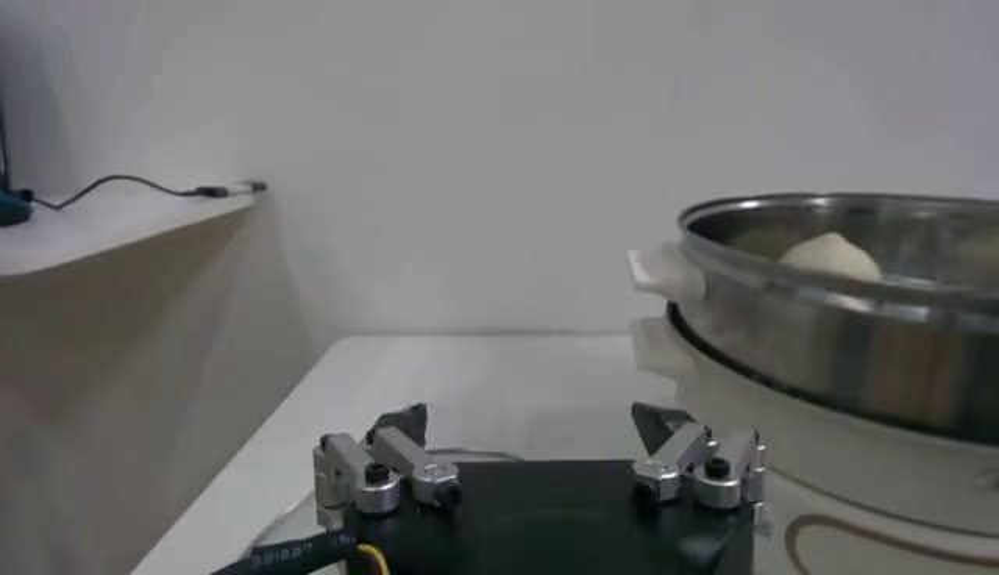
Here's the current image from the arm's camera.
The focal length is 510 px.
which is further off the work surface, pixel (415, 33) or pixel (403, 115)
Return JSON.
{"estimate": "pixel (415, 33)"}

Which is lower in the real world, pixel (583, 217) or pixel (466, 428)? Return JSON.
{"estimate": "pixel (466, 428)"}

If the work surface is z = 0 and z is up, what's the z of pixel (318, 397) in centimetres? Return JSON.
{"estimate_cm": 0.0}

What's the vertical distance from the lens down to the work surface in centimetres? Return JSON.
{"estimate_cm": 31.0}

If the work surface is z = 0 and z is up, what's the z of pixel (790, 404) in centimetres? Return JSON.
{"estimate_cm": 15.0}

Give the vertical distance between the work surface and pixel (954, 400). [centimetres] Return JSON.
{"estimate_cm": 17.5}

